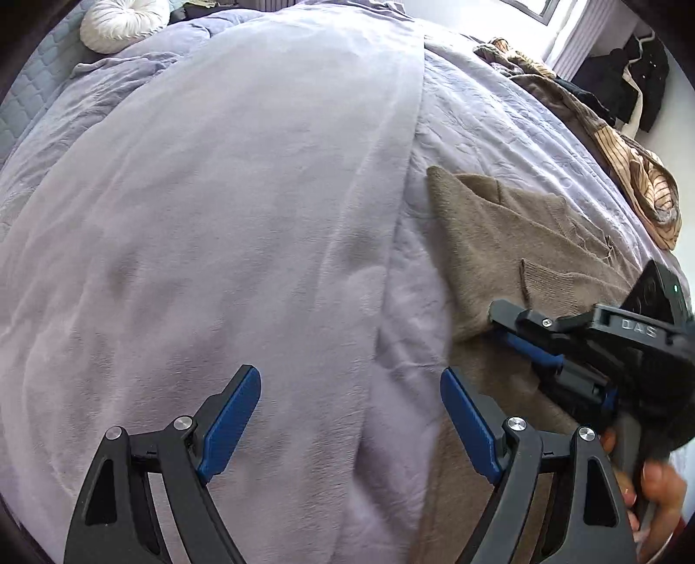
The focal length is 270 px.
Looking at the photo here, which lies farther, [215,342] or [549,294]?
[549,294]

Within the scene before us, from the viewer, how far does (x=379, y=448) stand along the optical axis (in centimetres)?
14.7

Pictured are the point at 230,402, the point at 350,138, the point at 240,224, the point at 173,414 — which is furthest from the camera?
the point at 350,138

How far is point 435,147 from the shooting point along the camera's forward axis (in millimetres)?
257

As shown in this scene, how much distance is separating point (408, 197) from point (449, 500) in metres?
0.247

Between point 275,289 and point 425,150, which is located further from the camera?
point 425,150

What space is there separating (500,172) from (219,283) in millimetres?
317

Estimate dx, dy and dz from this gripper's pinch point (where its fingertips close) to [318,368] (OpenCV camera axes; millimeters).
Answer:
(-17, 8, 20)

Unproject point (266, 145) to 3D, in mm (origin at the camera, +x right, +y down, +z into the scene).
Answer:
(-72, -133, 205)

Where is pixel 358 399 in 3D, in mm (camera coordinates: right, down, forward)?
(6, 63, 154)

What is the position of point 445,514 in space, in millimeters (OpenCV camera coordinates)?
(66, 148, 126)

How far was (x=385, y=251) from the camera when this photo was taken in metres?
0.201

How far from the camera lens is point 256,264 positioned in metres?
0.168

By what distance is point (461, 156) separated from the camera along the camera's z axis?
0.260 m

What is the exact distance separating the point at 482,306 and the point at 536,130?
15.87 inches

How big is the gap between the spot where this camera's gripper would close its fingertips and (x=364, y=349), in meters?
0.039

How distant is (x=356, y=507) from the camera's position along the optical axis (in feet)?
0.413

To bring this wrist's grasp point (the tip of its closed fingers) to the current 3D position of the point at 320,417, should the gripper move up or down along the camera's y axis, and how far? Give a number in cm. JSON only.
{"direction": "down", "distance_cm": 3.4}

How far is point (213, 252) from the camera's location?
16.3 cm

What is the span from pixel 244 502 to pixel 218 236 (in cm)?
17.1

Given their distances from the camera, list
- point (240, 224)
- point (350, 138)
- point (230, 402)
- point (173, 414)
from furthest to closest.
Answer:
point (350, 138)
point (240, 224)
point (173, 414)
point (230, 402)

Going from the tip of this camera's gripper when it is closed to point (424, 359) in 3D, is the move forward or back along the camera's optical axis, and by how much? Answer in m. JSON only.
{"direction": "forward", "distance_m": 0.045}

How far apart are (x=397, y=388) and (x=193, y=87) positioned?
420 mm

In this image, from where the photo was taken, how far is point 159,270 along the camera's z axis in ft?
0.490

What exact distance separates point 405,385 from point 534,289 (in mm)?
155

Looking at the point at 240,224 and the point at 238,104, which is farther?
the point at 238,104

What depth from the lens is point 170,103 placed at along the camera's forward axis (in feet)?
0.717
